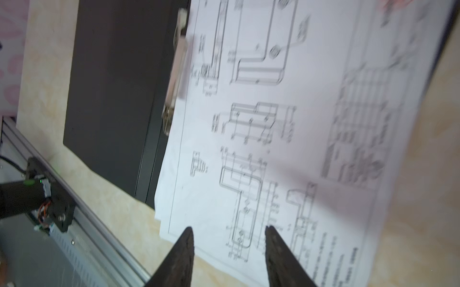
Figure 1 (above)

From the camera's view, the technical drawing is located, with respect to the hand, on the right.
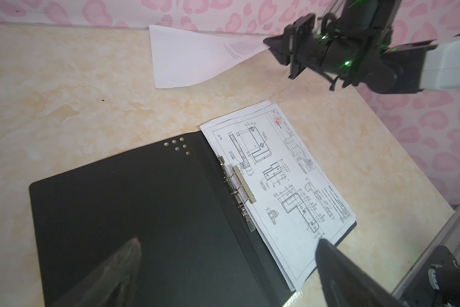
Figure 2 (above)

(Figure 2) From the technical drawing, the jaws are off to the left as seen in the photo.
